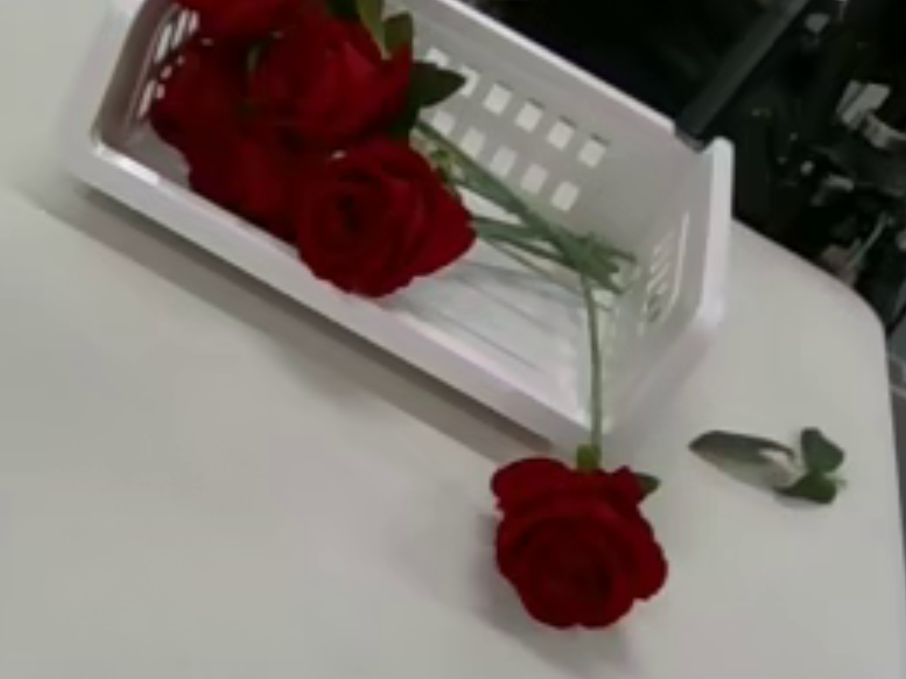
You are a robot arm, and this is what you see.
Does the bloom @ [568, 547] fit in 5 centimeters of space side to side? No.
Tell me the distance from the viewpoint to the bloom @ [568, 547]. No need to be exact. About 64 centimeters.
